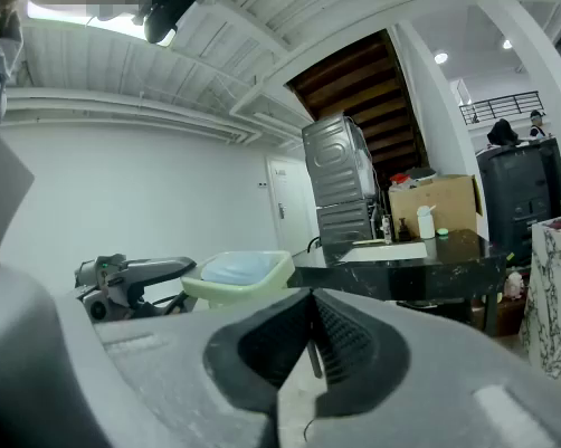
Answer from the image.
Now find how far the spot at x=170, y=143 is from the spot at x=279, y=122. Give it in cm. approximately 172 centimeters
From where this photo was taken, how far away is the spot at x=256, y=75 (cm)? approximately 173 centimeters
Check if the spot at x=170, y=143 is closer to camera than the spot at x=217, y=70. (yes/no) no
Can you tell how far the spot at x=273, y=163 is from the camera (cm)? approximately 356 centimeters
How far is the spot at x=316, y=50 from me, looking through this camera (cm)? approximately 116 centimeters
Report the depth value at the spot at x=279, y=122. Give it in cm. approximately 249 centimeters
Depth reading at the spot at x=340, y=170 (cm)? approximately 143 centimeters
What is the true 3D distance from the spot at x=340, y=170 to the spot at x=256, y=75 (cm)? approximately 172 centimeters
